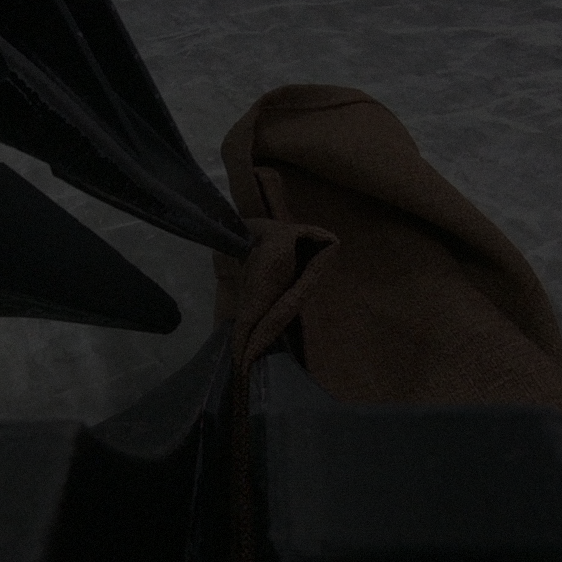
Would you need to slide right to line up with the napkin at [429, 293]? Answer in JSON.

{"result": true}

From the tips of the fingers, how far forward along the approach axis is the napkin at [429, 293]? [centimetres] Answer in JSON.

{"result_cm": 1.6}

